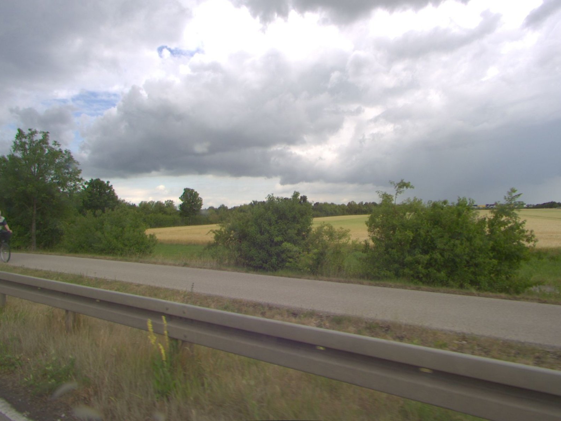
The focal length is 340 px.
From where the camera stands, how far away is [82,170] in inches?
737

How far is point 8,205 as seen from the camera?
1904 centimetres

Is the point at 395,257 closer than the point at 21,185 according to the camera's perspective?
Yes

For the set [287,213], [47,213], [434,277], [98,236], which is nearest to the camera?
[434,277]

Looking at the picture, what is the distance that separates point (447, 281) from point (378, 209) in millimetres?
2621

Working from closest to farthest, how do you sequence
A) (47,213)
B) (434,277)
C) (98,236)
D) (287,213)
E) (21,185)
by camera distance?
(434,277) → (287,213) → (98,236) → (21,185) → (47,213)

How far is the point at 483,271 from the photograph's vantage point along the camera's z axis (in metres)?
7.72

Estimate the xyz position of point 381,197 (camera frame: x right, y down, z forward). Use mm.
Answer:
(2510, -305, 8521)

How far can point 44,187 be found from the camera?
17.3 metres

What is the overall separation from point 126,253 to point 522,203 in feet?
46.4

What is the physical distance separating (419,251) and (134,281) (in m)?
7.04

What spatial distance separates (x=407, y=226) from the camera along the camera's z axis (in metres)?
8.88

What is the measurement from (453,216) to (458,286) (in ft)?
5.65

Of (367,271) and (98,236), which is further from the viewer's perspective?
(98,236)

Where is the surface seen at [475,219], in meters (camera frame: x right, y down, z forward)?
(4.90, 0.22, 8.57)

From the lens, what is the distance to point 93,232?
16.1 m

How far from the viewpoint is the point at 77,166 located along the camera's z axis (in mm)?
18953

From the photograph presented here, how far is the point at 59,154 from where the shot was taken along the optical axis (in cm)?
1767

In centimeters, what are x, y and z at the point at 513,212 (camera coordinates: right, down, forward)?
(540, 6, 789)

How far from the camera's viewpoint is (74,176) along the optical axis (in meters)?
18.5

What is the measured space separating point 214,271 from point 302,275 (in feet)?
8.62

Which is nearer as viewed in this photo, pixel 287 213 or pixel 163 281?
pixel 163 281

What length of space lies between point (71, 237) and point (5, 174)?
19.9ft
